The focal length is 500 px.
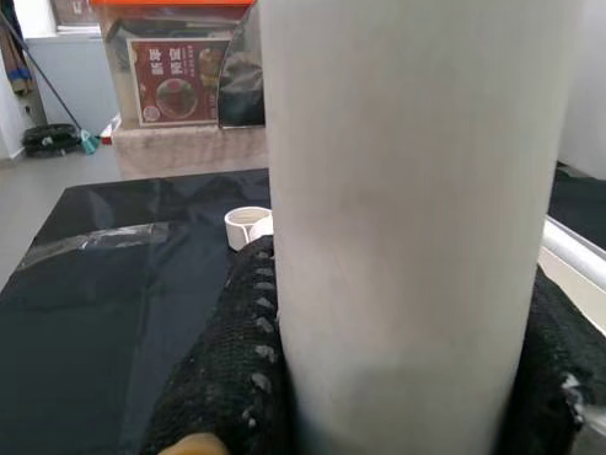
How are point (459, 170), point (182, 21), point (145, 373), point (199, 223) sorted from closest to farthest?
1. point (459, 170)
2. point (145, 373)
3. point (199, 223)
4. point (182, 21)

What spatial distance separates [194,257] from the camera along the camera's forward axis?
1.752 feet

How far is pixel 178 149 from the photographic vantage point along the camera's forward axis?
1059 mm

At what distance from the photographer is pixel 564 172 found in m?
0.720

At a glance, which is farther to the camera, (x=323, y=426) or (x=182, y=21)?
(x=182, y=21)

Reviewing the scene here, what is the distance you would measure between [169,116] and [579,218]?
81.3cm

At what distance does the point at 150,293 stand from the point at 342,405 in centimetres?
44.5

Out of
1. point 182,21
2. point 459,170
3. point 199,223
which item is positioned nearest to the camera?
point 459,170

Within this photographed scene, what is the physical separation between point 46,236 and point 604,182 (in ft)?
2.428

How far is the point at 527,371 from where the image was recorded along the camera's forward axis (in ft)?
0.200

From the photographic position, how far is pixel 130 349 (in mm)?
408

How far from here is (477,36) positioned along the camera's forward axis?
51 millimetres

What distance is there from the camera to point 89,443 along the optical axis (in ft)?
1.076

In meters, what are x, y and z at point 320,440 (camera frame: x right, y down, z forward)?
(0.002, 0.027, 0.063)

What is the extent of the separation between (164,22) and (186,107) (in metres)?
0.169

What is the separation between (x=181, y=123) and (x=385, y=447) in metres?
1.073

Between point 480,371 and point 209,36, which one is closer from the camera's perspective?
point 480,371

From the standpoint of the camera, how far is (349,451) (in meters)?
0.061

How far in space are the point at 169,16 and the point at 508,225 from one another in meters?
1.057

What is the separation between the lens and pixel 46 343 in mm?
419

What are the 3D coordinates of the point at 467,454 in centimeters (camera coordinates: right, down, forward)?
(2.1, 2.9, 6.1)

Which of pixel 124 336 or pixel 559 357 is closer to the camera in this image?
pixel 559 357

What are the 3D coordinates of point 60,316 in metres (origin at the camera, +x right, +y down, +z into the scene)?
(-0.212, 0.079, 0.450)
